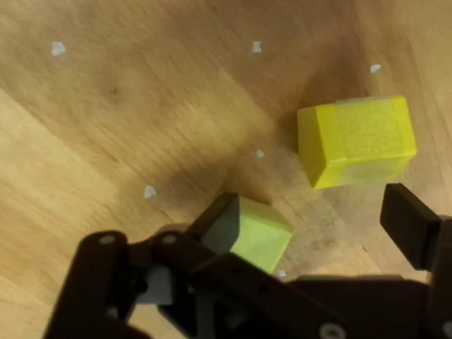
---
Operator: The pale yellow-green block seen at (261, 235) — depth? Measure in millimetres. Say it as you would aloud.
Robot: One hundred fifty-five millimetres.
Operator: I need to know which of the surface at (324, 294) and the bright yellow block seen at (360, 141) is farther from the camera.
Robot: The bright yellow block seen at (360, 141).
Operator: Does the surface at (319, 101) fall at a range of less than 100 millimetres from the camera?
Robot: No.
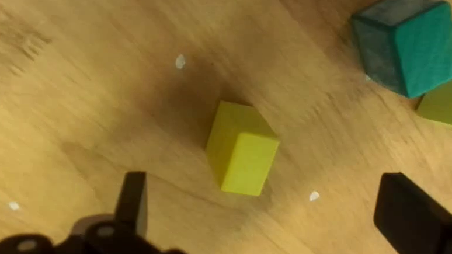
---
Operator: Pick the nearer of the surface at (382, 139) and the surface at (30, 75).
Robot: The surface at (30, 75).
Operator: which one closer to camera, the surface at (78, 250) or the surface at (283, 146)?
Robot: The surface at (78, 250).
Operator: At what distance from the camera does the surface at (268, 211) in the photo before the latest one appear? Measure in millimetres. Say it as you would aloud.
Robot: One hundred sixty-seven millimetres.
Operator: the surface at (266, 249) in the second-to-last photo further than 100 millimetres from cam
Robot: Yes.
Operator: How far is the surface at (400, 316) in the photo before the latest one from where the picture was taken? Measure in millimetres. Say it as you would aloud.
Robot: Eighty millimetres.
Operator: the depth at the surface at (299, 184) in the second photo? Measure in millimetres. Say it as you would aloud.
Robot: Two hundred thirty-two millimetres.
